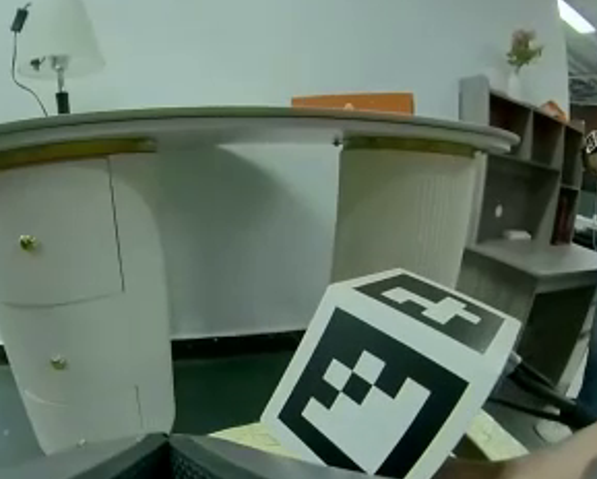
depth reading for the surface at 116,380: 47.5 cm
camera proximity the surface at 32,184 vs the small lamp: The surface at 32,184
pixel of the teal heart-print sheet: Teal heart-print sheet not found
